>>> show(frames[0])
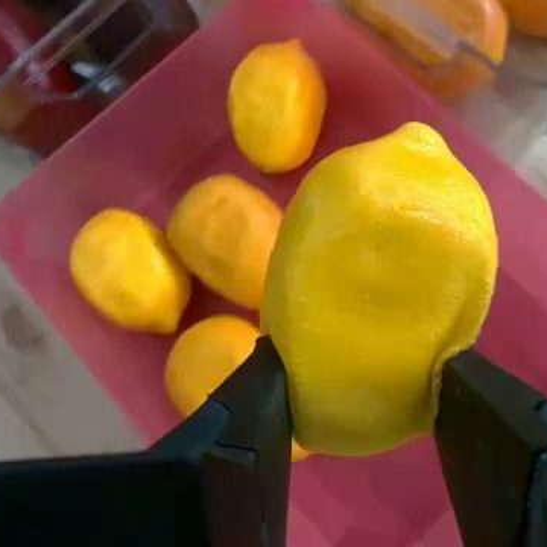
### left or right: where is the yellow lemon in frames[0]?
right

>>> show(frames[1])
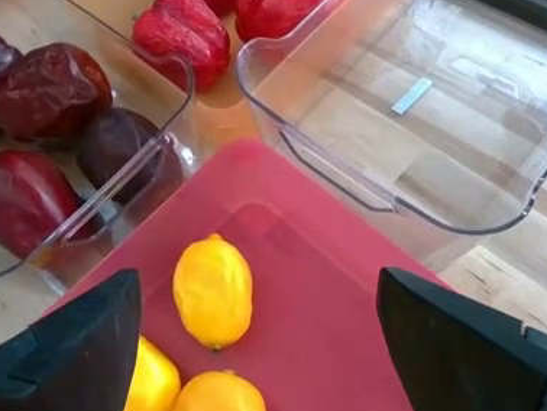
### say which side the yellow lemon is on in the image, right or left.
left

